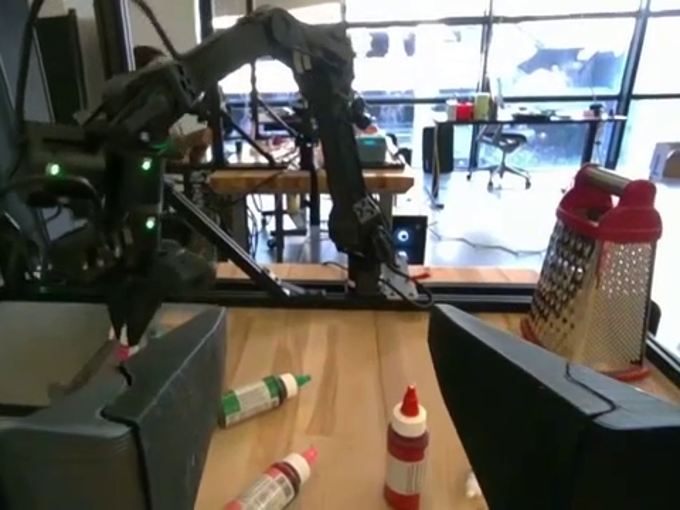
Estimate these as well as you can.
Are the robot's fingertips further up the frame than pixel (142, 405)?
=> yes
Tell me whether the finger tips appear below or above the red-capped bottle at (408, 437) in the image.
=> above
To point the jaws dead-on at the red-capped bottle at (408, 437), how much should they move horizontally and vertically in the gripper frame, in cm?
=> 8.1 cm right, then 21.7 cm down
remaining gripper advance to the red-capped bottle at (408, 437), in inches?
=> 7.9 in
